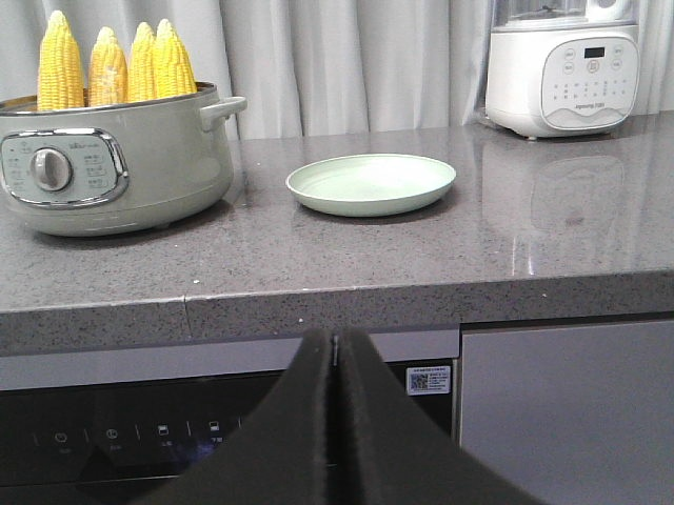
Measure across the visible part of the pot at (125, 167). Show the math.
True size ≈ 12.4 cm
Opposite edges: (121, 104), (130, 231)
Size in the image = √((130 − 121)² + (231 − 104)²) = 127 px
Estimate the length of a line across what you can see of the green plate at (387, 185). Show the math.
True size ≈ 18.7 cm
Opposite edges: (286, 185), (450, 185)
Size in the image = 450 − 286 = 164 px
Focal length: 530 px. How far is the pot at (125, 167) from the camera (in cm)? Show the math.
Distance = focal length × true size ÷ size in the image = 530 × 12.4 ÷ 127 = 51.7 cm
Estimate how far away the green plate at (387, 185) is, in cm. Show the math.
Distance = focal length × true size ÷ size in the image = 530 × 18.7 ÷ 164 = 60.4 cm
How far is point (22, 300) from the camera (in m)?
0.436
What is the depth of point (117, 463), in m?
0.504
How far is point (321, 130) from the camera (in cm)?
102.7
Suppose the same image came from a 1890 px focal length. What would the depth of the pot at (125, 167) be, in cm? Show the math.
Distance = focal length × true size ÷ size in the image = 1890 × 12.4 ÷ 127 = 184.5 cm
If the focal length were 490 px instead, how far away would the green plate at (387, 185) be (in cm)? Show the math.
Distance = focal length × true size ÷ size in the image = 490 × 18.7 ÷ 164 = 55.9 cm
